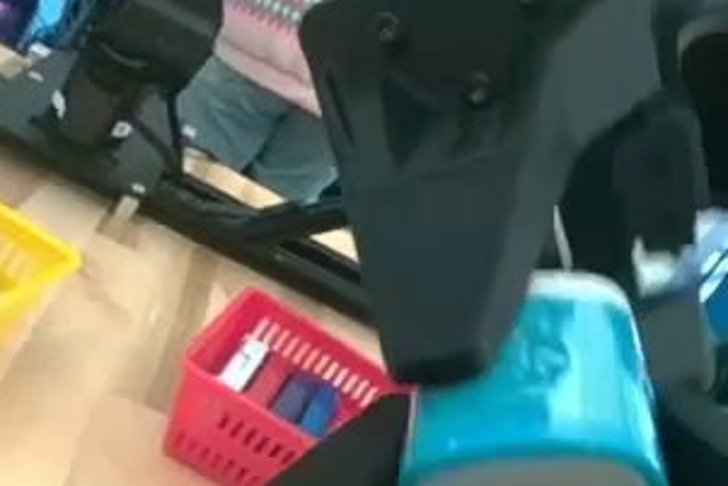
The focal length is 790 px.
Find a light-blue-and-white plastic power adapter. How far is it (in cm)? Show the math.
Pixel: (528, 453)
Endpoints: (405, 450), (659, 450)
Size in pixels = 659 - 405 = 254 px
Real size: about 2.6 cm
Depth = focal length * real size / size in pixels = 790 * 2.6 / 254 = 8.1 cm
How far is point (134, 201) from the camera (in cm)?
56.3
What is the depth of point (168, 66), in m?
0.546
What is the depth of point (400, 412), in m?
0.097
